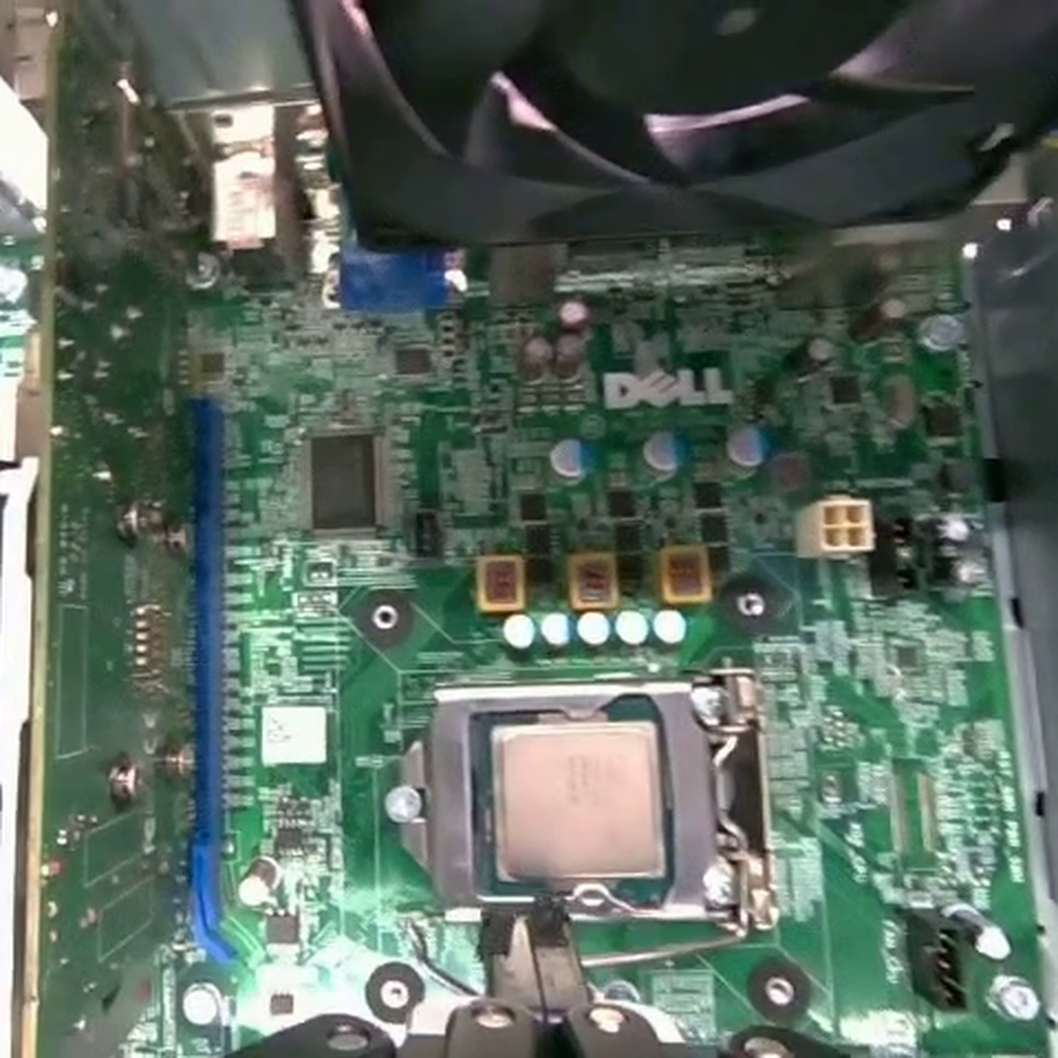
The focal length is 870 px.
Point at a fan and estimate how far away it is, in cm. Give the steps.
Pixel: (490, 120)
Edges: (329, 123), (1050, 123)
Span in pixels = 1050 - 329 = 721 px
Real span ~ 9.4 cm
Distance from the camera = focal length * real span / span in pixels = 870 * 9.4 / 721 = 11.3 cm
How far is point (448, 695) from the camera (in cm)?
17.9
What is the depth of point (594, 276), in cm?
18.8
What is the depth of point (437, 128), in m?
0.12
